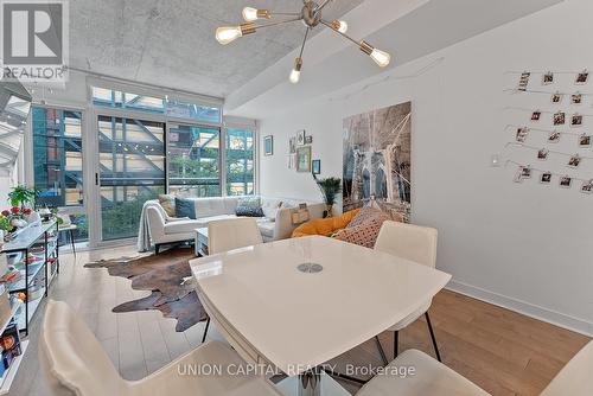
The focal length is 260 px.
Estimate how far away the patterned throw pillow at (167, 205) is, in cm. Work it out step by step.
Opposite edges: (169, 194), (169, 216)
True size ≈ 38.2 cm
Size in the image = 216 - 194 = 22 px
Distance from the camera = focal length * true size / size in the image = 260 * 38.2 / 22 = 451.5 cm
